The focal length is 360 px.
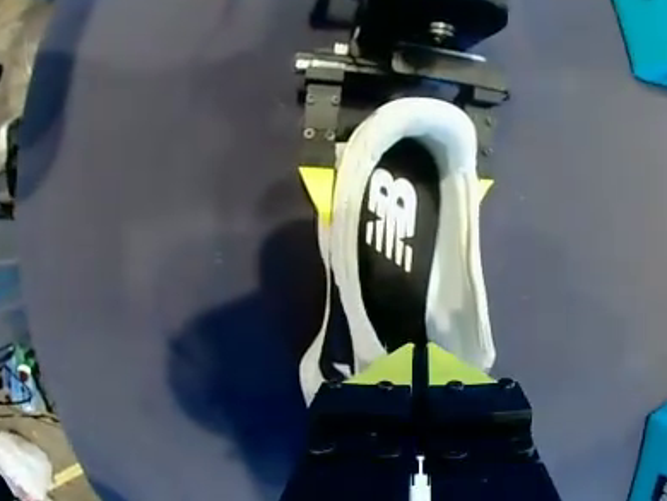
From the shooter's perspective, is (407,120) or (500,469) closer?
(500,469)

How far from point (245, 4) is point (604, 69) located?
0.350m

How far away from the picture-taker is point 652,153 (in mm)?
258

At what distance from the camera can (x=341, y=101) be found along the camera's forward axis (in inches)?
8.39

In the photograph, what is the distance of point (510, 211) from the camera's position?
0.258m

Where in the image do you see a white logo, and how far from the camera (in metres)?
(397, 223), 0.215 metres

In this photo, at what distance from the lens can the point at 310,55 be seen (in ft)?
0.621

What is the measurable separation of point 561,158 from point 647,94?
16.8 centimetres

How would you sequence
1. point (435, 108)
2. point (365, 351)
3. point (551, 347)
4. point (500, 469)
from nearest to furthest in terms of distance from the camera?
point (500, 469)
point (435, 108)
point (365, 351)
point (551, 347)

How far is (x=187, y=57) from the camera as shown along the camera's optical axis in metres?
0.244

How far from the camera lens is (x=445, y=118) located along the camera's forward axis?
138mm

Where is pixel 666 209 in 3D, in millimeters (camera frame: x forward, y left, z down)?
(262, -351, -36)

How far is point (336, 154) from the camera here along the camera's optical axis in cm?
19.9

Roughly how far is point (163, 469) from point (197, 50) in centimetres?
35.8

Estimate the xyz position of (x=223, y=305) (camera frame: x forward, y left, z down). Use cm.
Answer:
(25.6, 8.3, 4.1)

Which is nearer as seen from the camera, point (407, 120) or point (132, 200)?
point (407, 120)

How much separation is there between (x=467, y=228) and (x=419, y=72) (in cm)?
9.4

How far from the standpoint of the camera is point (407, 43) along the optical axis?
0.177 metres
